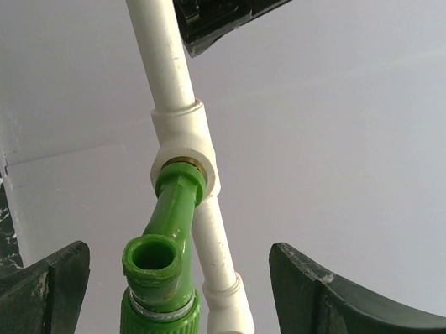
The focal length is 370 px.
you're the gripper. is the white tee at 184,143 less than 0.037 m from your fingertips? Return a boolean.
false
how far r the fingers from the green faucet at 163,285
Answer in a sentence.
The distance separating the green faucet at 163,285 from the fingertips is 3.0 cm.
